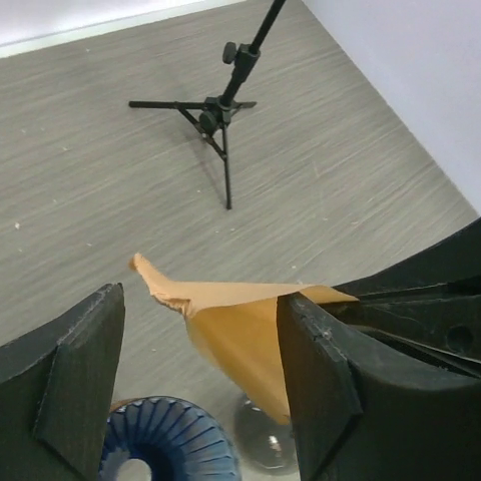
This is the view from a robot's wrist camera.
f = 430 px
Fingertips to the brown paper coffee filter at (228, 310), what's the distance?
1.2 centimetres

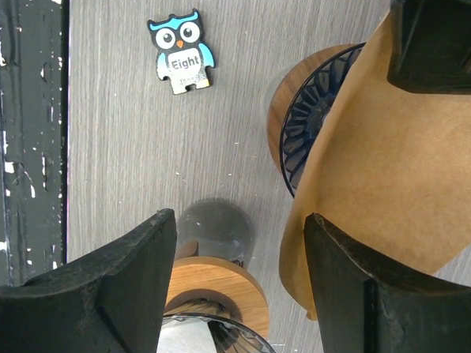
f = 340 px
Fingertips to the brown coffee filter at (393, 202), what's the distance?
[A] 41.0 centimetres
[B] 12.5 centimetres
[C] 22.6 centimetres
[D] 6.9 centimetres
D

